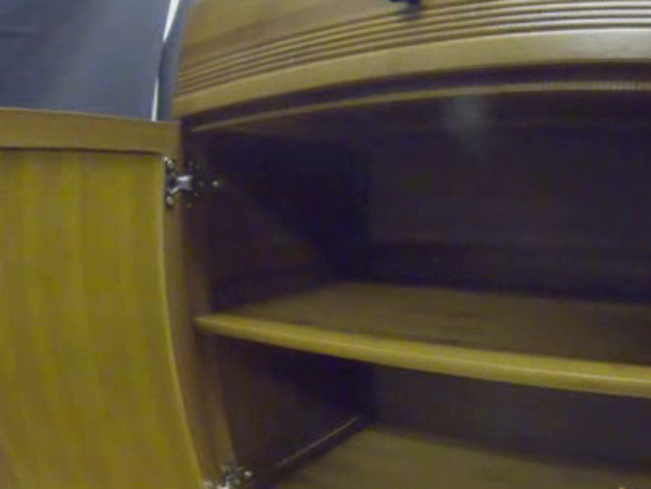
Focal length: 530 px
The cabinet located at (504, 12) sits 0.265 m from the camera.
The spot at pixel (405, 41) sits 0.304 m from the camera.
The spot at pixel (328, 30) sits 0.341 m from the camera.
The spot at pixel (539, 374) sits 0.261 m from the camera.
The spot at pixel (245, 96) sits 0.384 m from the camera.
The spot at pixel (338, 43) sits 0.335 m from the camera.
